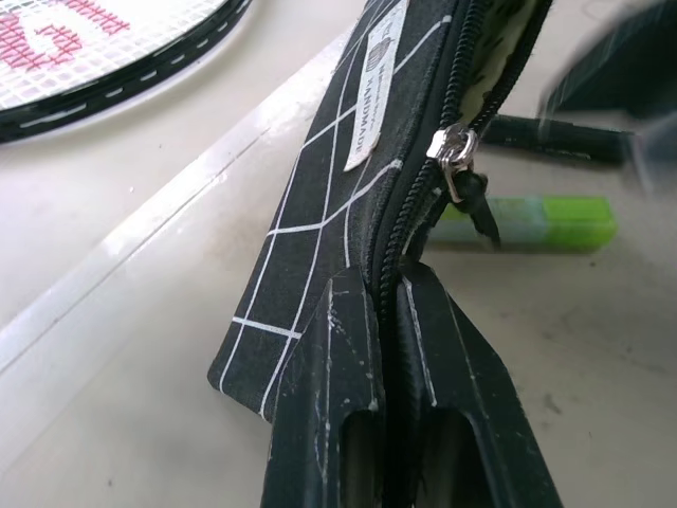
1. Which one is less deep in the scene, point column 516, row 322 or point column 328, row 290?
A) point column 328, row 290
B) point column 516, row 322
A
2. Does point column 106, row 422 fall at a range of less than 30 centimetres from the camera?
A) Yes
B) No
A
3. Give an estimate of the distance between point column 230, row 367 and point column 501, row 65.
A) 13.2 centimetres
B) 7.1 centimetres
A
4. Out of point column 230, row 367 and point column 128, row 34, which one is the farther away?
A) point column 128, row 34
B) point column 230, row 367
A
